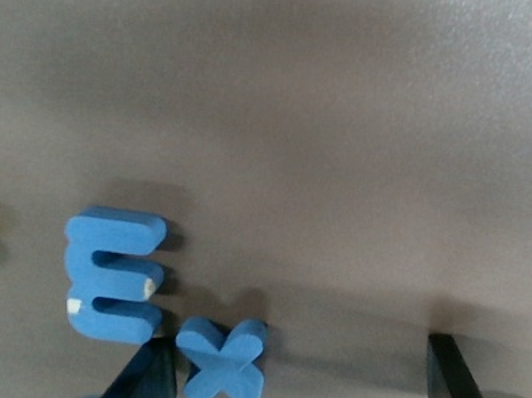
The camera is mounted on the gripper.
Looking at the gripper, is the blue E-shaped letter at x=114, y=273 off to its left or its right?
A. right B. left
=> B
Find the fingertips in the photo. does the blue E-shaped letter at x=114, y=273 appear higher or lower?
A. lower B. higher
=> B
